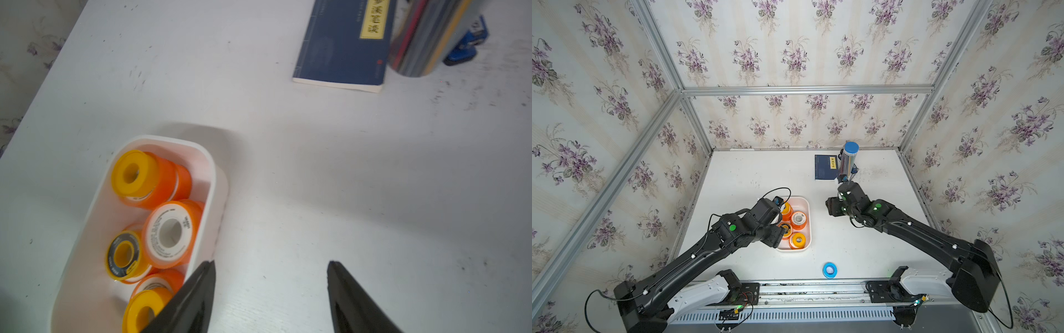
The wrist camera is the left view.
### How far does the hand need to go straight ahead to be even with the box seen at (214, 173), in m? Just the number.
0.126

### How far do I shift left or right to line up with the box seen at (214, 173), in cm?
6.3 left

